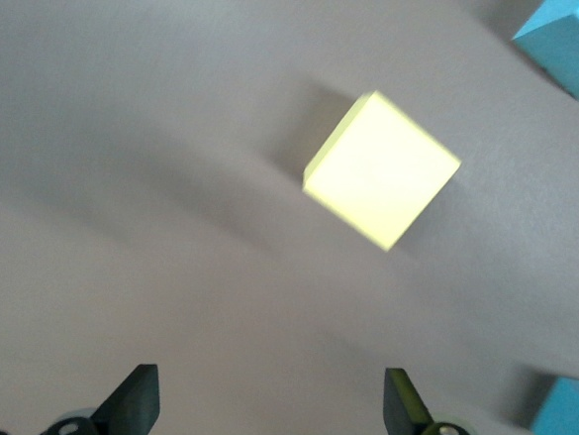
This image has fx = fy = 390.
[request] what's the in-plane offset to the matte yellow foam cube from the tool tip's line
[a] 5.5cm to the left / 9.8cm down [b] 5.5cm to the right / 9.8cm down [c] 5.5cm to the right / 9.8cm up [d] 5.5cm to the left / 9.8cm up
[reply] c
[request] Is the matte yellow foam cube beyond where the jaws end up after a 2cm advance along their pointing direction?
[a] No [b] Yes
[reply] b
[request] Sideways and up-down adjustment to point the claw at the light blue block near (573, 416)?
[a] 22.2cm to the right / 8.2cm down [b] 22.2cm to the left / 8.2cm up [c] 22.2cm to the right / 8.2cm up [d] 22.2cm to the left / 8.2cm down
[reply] a
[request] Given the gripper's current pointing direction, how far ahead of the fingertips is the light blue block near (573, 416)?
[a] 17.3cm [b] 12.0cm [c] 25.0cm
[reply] b
